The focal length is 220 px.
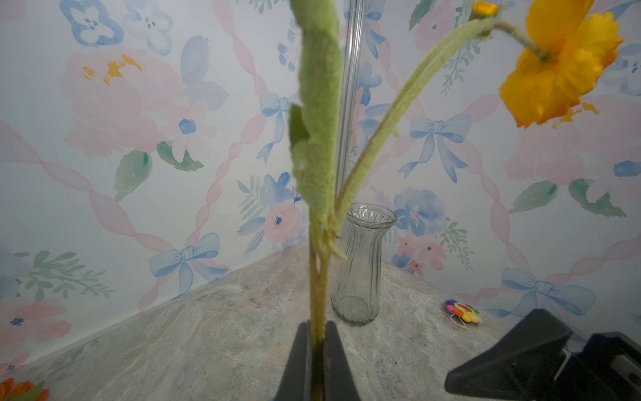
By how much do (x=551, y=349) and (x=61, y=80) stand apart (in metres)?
0.583

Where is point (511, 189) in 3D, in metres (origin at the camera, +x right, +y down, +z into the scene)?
(0.443, -0.034, 0.502)

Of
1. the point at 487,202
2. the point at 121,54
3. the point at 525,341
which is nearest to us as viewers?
the point at 525,341

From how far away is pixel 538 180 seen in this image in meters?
0.470

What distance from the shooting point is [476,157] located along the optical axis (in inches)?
21.15

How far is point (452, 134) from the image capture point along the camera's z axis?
562 mm

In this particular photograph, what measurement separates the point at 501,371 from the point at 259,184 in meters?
0.550

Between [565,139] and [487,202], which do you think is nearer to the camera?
[565,139]

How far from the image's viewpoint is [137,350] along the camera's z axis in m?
0.371

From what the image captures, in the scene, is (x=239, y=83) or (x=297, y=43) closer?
(x=239, y=83)

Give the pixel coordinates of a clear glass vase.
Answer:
[360,263]

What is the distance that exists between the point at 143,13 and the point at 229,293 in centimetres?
50.1

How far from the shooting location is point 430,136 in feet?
1.961

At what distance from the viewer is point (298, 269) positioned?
1.992 feet

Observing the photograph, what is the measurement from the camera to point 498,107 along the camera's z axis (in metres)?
0.491

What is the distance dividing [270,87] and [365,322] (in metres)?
0.544

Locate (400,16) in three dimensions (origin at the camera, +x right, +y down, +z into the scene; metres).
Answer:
(0.227, -0.467, 0.592)

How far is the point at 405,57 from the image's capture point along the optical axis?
605 millimetres
